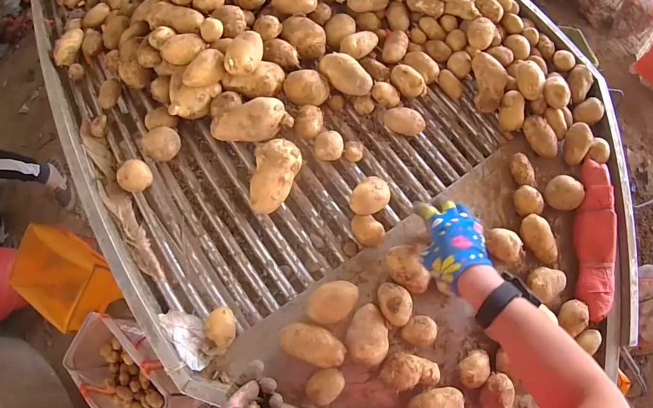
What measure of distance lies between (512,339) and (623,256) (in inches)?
15.57

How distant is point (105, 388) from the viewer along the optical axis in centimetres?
80.0

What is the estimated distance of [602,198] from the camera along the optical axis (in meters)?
0.555

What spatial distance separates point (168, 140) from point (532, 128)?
64.2 centimetres

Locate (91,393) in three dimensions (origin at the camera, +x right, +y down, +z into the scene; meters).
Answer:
(-0.581, 0.453, 0.724)

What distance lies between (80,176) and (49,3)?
742 millimetres

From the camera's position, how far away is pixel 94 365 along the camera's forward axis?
80.1 centimetres

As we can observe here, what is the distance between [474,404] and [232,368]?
38.6 cm

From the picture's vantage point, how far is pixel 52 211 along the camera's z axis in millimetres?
1489

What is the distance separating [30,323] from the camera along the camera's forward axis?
1.307 metres

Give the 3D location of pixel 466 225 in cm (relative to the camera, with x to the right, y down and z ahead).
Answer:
(18.6, 2.9, 48.9)

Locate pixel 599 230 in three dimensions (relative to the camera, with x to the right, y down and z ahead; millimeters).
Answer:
(479, 43, 551)

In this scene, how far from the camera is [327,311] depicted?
1.700ft

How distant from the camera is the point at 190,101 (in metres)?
0.618

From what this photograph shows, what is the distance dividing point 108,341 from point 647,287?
1.644 m

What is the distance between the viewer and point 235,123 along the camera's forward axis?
0.599 metres

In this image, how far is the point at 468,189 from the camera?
2.053 feet
